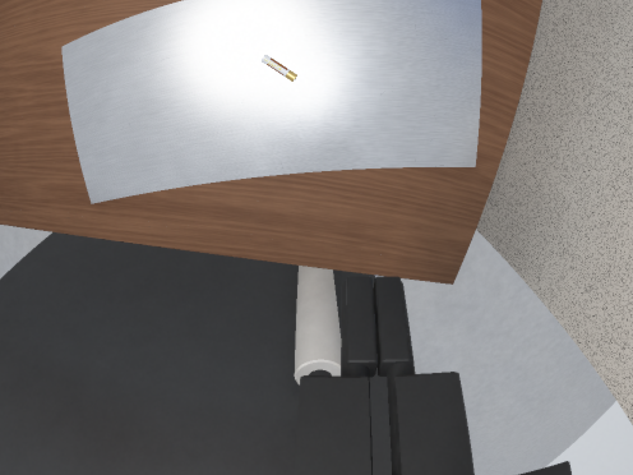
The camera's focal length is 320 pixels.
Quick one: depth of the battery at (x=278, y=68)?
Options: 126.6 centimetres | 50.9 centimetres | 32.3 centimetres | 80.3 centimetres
32.3 centimetres
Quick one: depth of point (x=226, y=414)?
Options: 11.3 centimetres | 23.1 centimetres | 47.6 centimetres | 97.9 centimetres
47.6 centimetres
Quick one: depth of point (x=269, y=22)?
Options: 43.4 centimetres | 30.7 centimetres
30.7 centimetres
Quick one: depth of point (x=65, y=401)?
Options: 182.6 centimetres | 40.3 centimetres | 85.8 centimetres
40.3 centimetres
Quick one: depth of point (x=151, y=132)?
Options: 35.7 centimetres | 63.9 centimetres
35.7 centimetres
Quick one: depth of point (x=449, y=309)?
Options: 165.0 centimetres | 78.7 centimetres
165.0 centimetres
